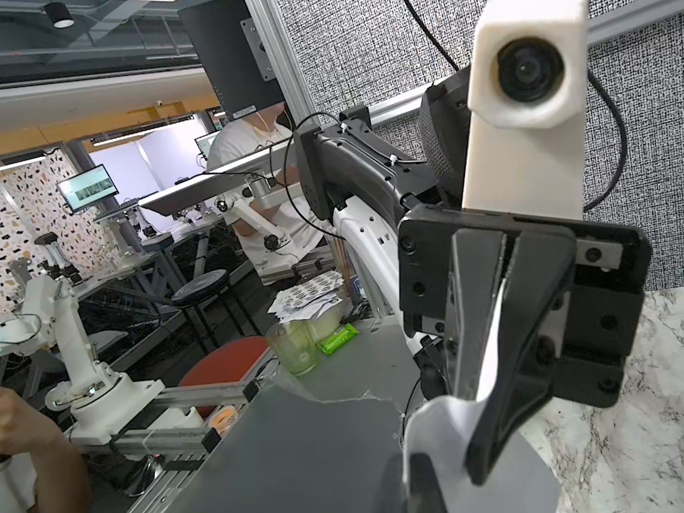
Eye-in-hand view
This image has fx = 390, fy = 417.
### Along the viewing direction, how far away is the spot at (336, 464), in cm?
about 58.1 cm

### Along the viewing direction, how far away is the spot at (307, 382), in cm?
about 81.1 cm

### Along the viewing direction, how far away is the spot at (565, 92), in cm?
about 10.9 cm

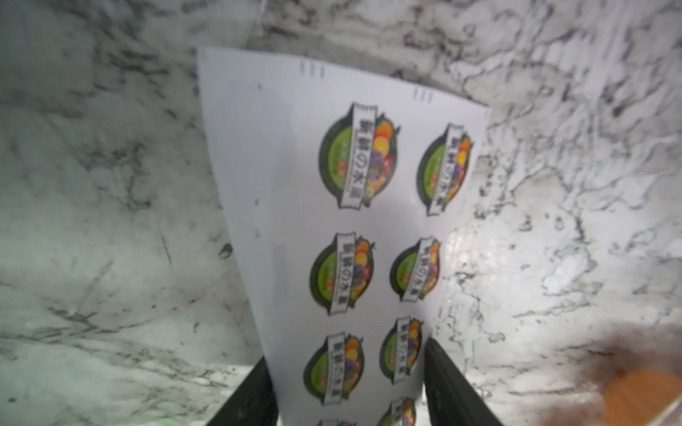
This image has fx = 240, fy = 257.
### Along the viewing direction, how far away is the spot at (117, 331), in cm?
about 8.3 cm

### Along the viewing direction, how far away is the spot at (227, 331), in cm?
about 8.0 cm

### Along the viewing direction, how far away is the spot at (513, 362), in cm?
about 8.4 cm

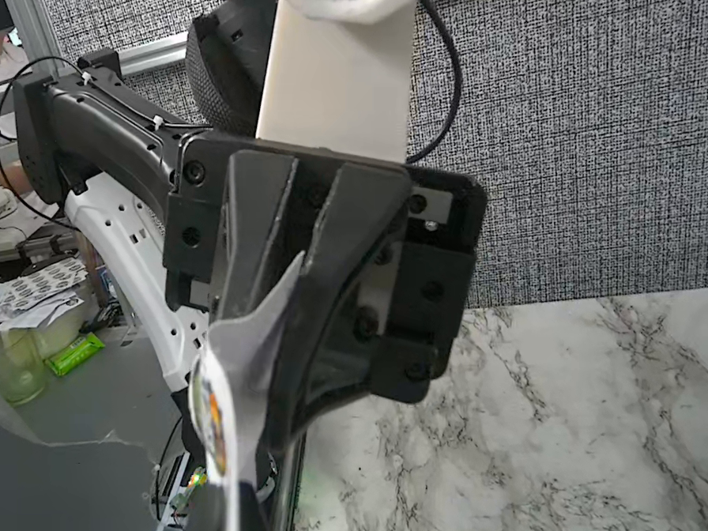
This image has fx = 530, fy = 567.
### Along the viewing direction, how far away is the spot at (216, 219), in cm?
about 16.9 cm

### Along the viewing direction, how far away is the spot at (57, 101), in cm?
about 37.0 cm

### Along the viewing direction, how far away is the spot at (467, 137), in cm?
about 73.8 cm

